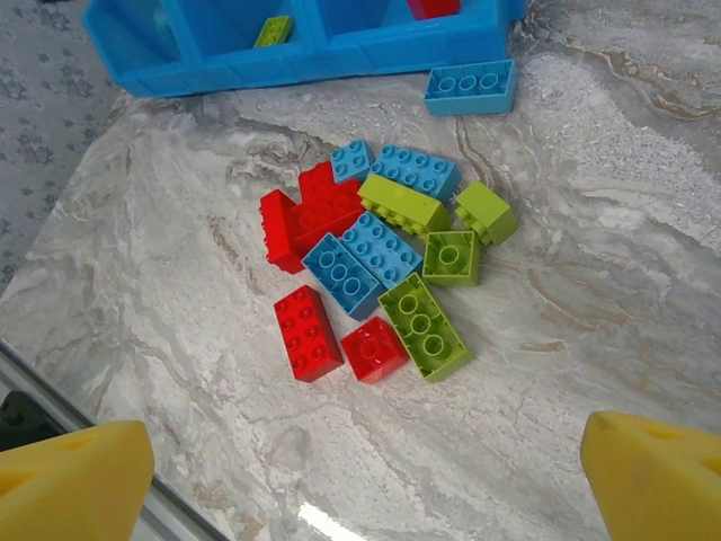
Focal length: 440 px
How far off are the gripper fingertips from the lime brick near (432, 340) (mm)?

188 mm

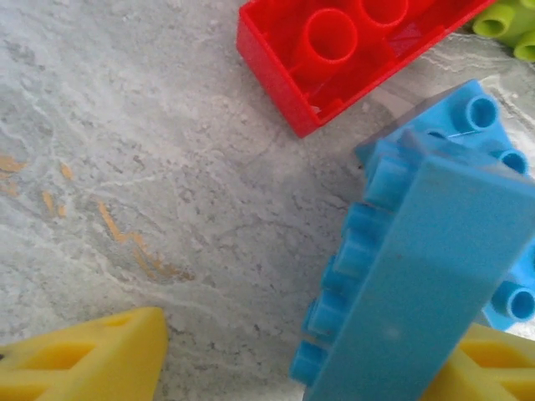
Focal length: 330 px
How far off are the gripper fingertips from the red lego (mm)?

74 mm

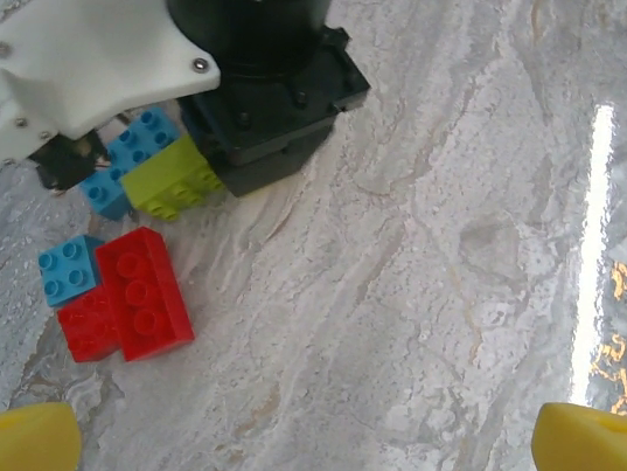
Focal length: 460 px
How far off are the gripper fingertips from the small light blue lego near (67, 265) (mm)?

209 mm

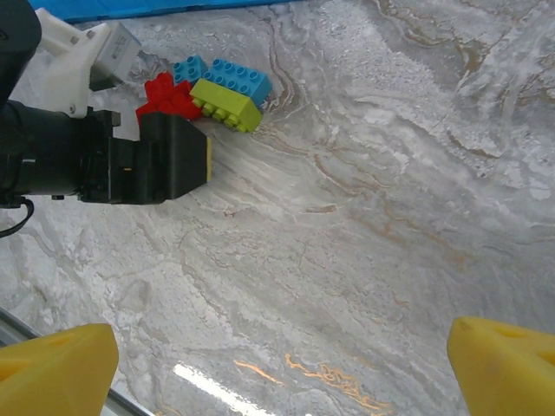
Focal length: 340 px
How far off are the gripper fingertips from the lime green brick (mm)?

249 mm

